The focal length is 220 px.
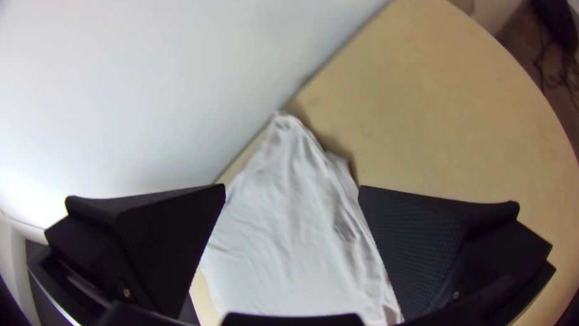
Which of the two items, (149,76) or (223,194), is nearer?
(223,194)

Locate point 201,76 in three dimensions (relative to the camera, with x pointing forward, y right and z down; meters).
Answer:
(0.333, -0.156, -0.148)

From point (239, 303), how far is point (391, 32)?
715 mm

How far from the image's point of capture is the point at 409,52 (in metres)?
0.258

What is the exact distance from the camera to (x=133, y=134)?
377 millimetres

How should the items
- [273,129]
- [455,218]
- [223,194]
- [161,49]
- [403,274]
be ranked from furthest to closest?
[273,129]
[161,49]
[223,194]
[403,274]
[455,218]

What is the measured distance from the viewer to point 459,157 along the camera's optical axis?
21.1 cm

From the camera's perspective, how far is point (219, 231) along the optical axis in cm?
58.8

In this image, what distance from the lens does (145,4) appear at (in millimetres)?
183

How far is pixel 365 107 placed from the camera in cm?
31.3

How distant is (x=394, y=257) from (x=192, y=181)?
25.27 inches

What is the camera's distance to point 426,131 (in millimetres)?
244

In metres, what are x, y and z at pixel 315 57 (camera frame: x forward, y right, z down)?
(0.384, 0.050, -0.205)

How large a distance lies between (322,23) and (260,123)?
0.885 feet

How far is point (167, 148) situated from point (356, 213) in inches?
16.95

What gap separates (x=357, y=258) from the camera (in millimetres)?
301

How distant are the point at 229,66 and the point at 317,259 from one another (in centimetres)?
37.1

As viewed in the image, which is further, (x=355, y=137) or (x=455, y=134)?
(x=355, y=137)

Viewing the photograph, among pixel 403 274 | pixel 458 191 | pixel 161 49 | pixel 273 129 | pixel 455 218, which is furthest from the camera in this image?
pixel 273 129

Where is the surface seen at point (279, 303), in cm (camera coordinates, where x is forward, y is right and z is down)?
(40.2, -2.3, 31.0)

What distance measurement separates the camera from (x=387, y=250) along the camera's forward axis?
78mm

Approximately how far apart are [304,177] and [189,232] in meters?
0.321
